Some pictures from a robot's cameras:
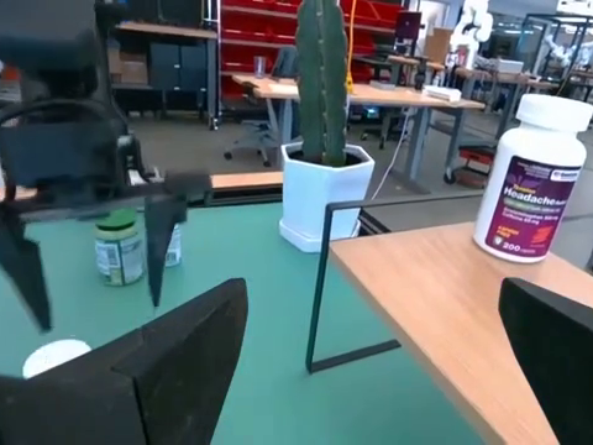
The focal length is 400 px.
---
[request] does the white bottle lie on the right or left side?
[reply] Right
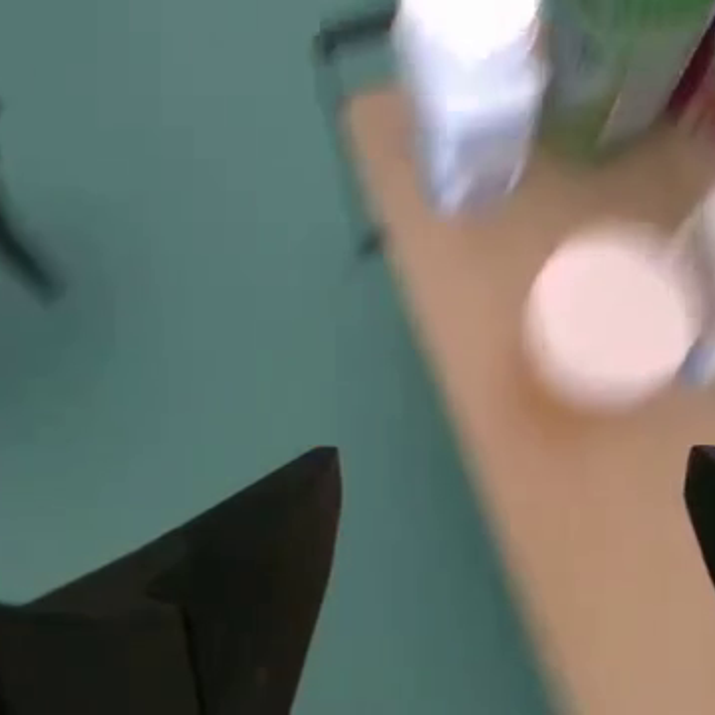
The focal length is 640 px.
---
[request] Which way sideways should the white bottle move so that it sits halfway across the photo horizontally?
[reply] Left
